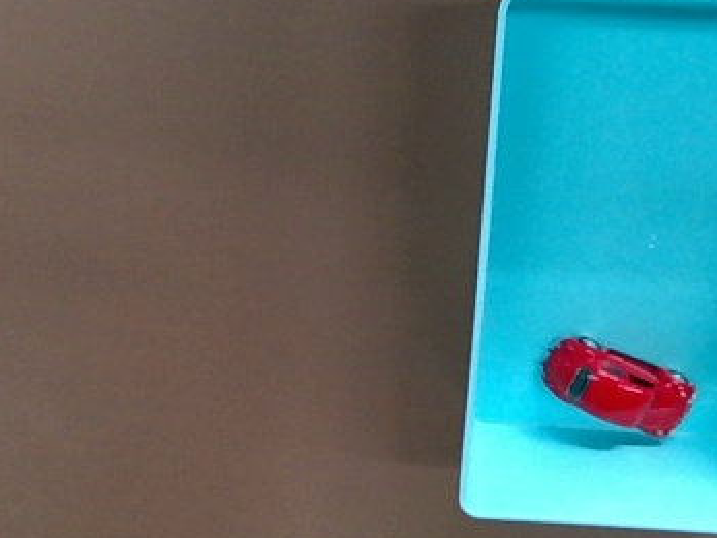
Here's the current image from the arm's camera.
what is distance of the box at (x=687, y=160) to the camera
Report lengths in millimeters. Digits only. 481
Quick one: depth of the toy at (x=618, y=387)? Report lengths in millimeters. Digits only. 497
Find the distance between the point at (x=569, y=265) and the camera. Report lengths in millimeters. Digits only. 505
